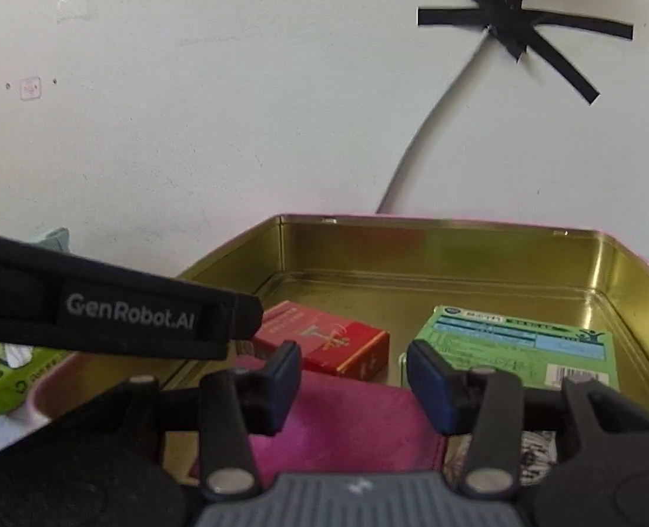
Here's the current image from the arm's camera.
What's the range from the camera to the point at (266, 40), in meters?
0.35 m.
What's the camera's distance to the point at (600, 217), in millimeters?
393 mm.
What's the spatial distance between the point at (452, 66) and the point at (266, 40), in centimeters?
17 cm.
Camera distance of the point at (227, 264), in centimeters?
30 cm.
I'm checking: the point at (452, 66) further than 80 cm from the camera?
No.
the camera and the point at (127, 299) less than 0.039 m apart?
No.
